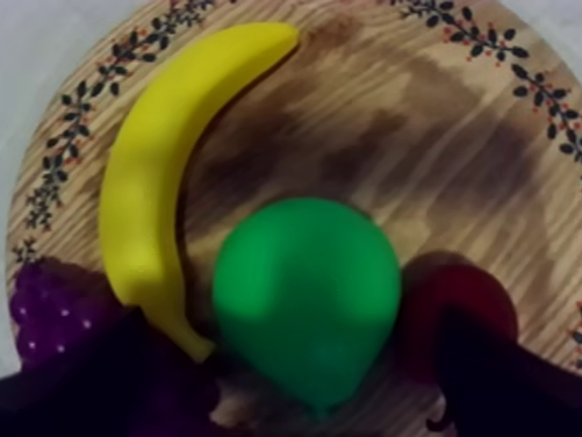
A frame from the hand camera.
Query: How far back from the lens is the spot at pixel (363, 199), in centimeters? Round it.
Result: Roughly 19 cm.
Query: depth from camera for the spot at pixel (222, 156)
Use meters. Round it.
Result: Roughly 0.20 m.
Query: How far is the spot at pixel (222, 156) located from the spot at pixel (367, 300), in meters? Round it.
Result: Roughly 0.10 m.
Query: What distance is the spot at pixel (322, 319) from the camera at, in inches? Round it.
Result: Roughly 5 in.
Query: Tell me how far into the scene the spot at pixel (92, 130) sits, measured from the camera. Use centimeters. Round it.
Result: Roughly 20 cm.
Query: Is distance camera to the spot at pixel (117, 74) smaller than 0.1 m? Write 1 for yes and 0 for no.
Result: 0
